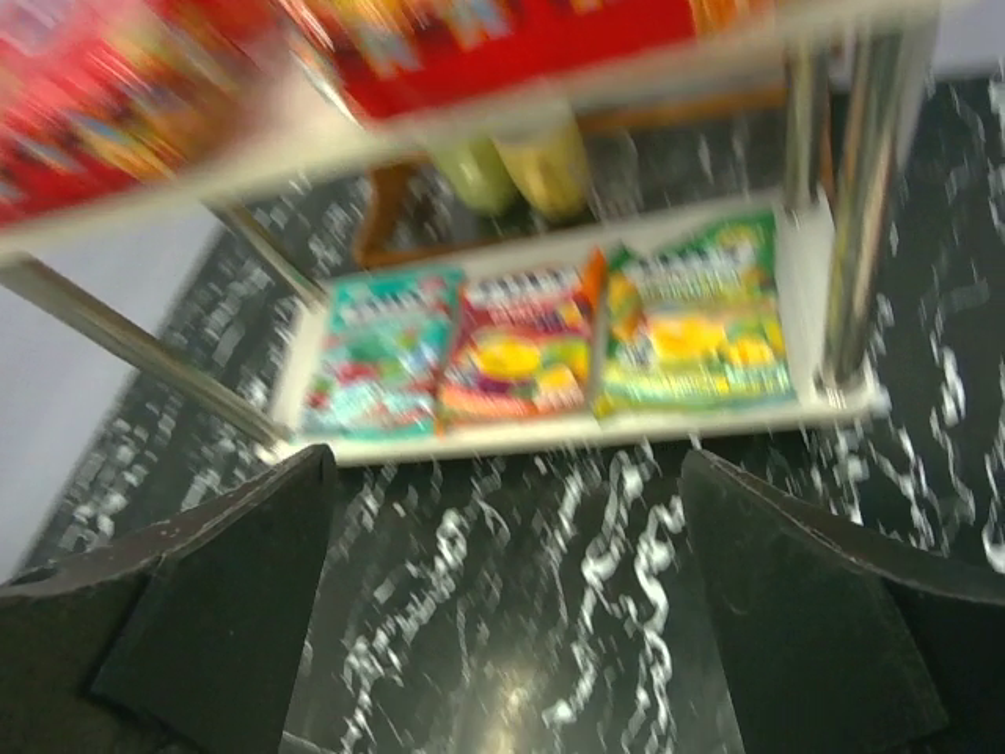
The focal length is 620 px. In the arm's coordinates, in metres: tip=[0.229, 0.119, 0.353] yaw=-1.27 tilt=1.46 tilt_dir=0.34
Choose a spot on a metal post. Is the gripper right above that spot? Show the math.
Metal post: pixel (29, 278)
Spot straight below the gripper: (690, 670)
Error right in the picture ≈ -0.307 m
Error up in the picture ≈ 0.183 m
Picture right, in the arm's axes = (cos(yaw), sin(yaw)) = (cos(-1.27), sin(-1.27)) = (0.296, -0.955)
Picture up, in the arm's axes = (-sin(yaw), cos(yaw)) = (0.955, 0.296)
Move = error right × picture right + error up × picture up = -0.307 × (0.296, -0.955) + 0.183 × (0.955, 0.296) = (0.084, 0.347) m
New position = tip + move = (0.229, 0.119) + (0.084, 0.347) = (0.313, 0.466) m
Distance to move = √(0.084² + 0.347²) = 0.357 m
Lined up (within 0.02 m)? 0.357 ≥ 0.02, so no
